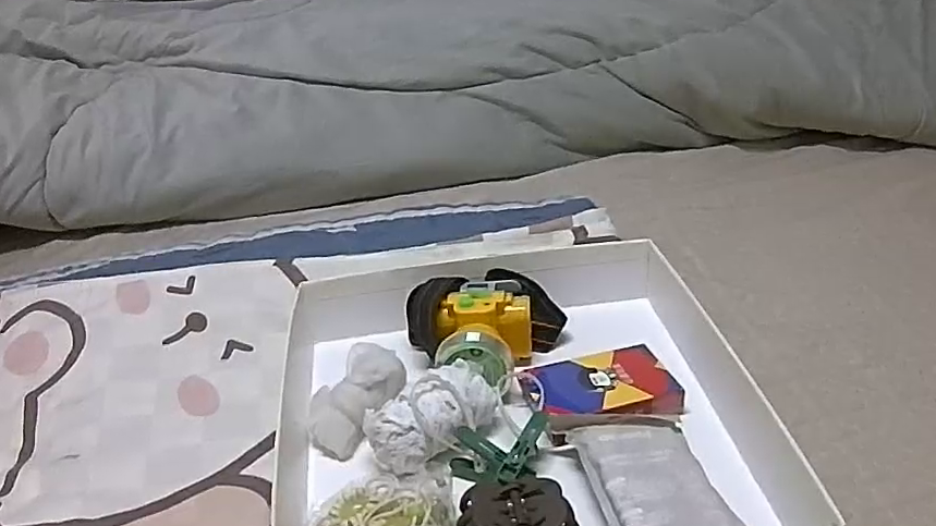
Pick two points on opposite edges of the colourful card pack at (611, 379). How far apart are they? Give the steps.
Physical size ≈ 9.7 cm
Opposite edges: (522, 381), (676, 379)
Size in the image = √((676 − 522)² + (381 − 379)²) = 154 px
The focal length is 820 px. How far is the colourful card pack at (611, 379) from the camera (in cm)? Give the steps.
Distance from the camera = focal length × physical size ÷ size in the image = 820 × 9.7 ÷ 154 = 51.6 cm
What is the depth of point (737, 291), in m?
0.662
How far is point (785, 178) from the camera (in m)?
0.857
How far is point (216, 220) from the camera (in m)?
0.752
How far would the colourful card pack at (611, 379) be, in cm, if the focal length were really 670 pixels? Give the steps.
Distance from the camera = focal length × physical size ÷ size in the image = 670 × 9.7 ÷ 154 = 42.2 cm
